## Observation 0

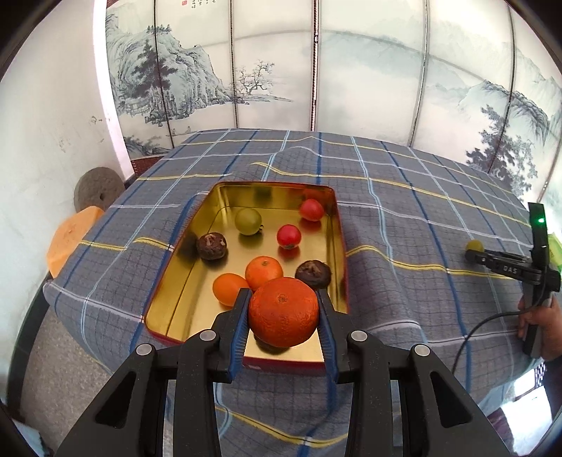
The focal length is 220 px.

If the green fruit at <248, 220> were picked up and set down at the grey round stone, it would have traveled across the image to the left.
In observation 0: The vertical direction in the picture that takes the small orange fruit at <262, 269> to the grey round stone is up.
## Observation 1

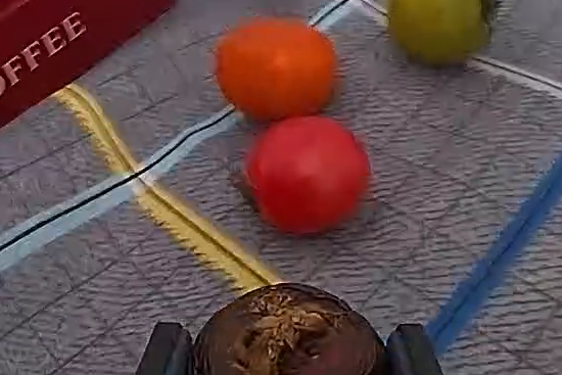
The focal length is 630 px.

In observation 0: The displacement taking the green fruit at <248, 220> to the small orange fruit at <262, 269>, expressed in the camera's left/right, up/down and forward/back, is 23 mm to the right, 55 mm down and 60 mm back.
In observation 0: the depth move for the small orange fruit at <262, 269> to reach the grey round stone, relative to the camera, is farther
